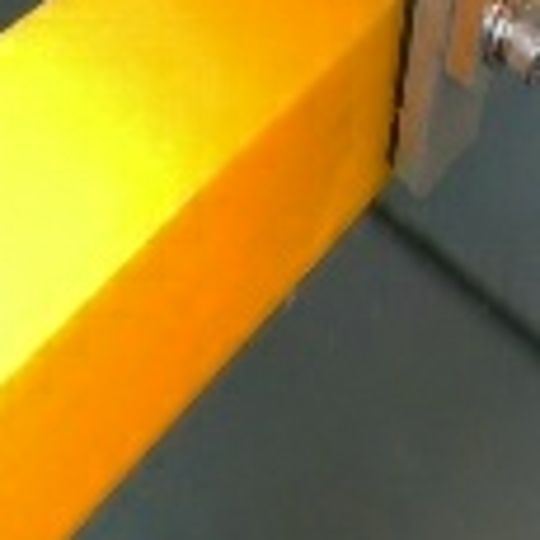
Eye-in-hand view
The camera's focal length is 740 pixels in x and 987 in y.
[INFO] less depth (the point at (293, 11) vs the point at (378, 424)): The point at (293, 11)
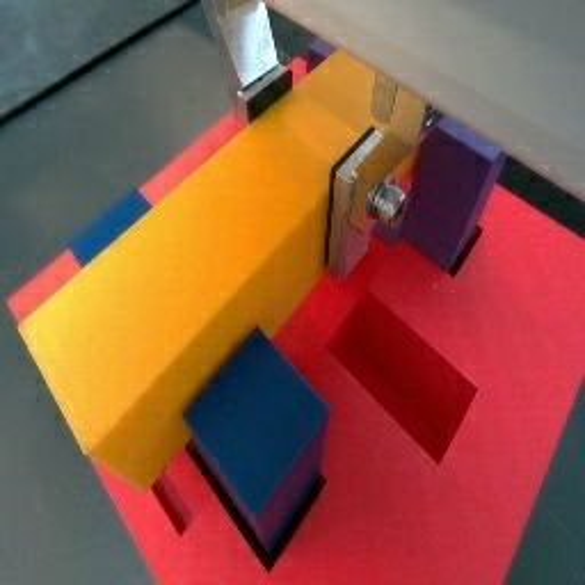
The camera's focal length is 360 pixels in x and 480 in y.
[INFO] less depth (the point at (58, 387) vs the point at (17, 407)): The point at (58, 387)
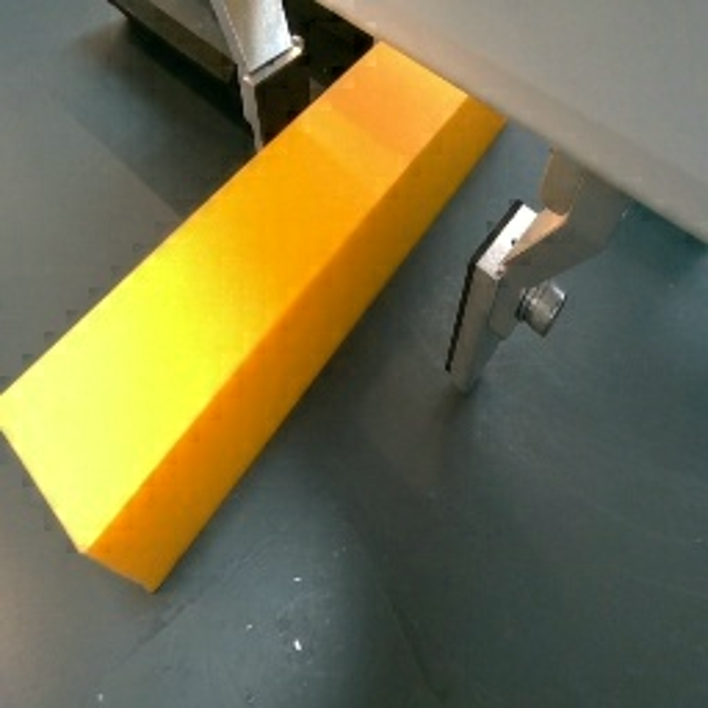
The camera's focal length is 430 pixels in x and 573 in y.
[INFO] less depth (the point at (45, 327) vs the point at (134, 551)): The point at (134, 551)
